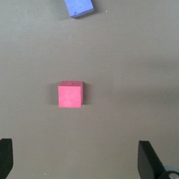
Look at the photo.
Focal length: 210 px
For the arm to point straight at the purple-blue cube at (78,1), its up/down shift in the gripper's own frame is twenty centimetres up.
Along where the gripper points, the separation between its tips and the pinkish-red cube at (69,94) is forty centimetres.
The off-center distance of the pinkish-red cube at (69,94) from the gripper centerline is four centimetres to the left.
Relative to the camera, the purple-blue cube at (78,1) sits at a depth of fifty-two centimetres.
